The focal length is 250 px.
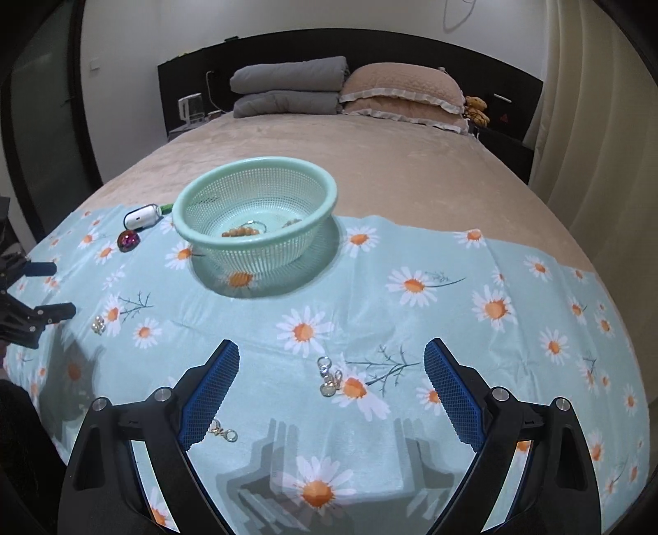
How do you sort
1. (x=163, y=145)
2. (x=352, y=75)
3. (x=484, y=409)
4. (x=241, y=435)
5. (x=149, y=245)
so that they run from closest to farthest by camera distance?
(x=484, y=409)
(x=241, y=435)
(x=149, y=245)
(x=352, y=75)
(x=163, y=145)

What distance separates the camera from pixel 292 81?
103.0 cm

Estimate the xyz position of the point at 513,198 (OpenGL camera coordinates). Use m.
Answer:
(0.479, 0.194, -0.506)

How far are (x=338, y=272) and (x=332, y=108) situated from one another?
1.187 metres

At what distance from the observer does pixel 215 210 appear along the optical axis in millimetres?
353

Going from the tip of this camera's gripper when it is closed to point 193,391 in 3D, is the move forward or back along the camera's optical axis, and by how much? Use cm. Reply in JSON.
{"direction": "back", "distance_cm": 5.9}

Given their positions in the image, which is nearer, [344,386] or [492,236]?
[344,386]

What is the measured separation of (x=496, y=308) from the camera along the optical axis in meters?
0.246

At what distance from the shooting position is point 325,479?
14.0cm

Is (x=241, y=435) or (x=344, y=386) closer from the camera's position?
(x=241, y=435)

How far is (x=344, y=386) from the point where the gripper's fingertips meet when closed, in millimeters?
98

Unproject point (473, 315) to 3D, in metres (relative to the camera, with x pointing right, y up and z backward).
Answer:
(0.161, -0.046, -0.246)

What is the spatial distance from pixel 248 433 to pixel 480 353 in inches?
8.98

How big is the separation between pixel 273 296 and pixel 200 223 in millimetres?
164

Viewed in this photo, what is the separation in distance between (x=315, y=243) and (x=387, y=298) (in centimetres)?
12.5

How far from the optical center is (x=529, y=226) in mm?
411

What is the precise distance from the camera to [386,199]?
429 mm

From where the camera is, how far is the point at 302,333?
9.56 inches

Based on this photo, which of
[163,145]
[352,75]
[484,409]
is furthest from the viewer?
[163,145]

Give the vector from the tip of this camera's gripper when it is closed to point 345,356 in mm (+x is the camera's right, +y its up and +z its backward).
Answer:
(15, -40, -98)

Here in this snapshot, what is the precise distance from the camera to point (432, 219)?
387 millimetres

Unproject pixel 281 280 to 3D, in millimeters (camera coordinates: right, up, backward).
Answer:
(-55, -7, -290)

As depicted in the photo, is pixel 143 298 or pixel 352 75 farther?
pixel 352 75

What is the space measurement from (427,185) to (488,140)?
1.131 meters

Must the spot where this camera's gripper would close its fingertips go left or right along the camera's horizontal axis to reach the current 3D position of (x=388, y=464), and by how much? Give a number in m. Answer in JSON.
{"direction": "right", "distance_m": 0.045}

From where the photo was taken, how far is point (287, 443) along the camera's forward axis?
0.163 meters

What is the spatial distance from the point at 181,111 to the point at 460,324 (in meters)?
1.944
